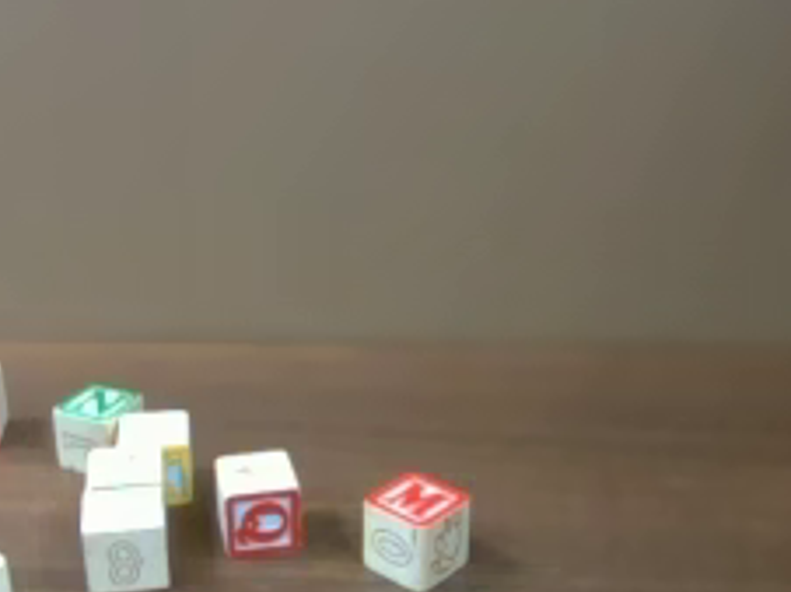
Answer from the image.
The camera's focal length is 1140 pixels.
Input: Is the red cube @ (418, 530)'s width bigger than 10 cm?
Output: No.
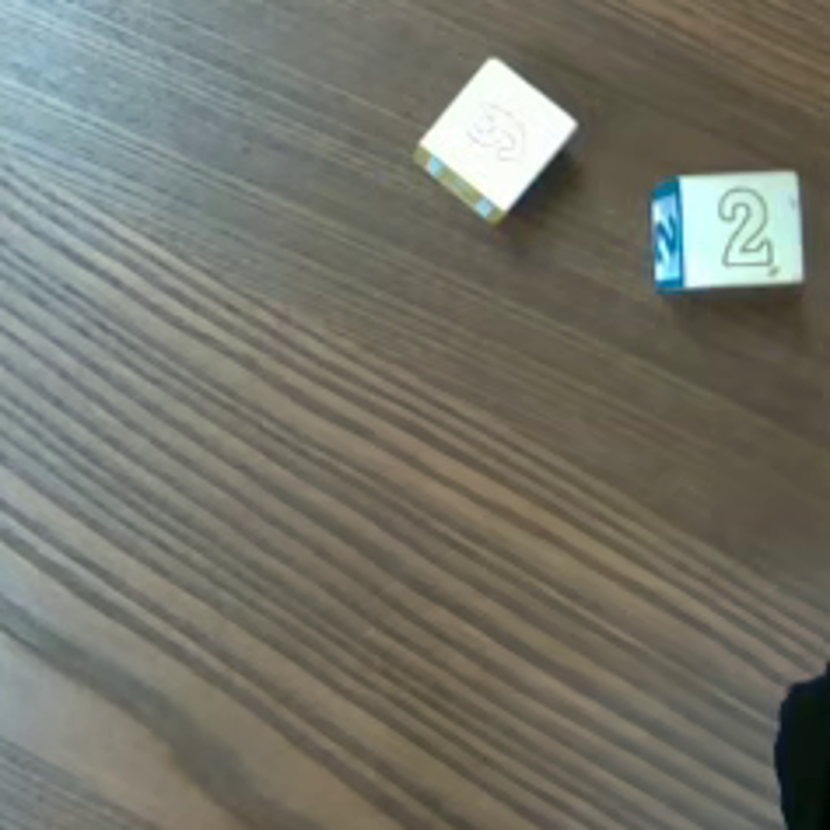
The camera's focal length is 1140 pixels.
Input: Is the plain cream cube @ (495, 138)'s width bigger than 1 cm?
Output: Yes.
